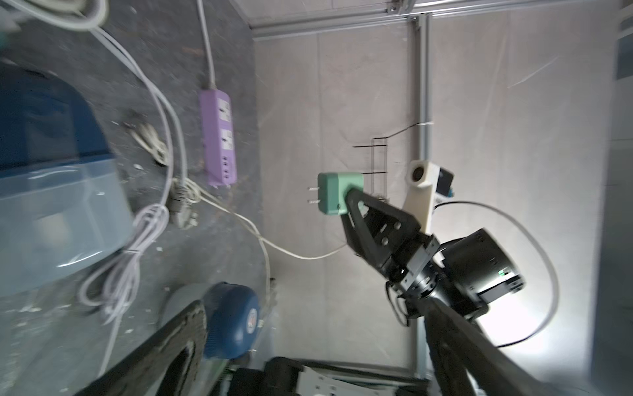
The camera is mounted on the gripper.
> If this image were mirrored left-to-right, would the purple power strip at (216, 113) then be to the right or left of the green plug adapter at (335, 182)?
right
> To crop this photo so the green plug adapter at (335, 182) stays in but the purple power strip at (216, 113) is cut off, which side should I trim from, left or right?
left
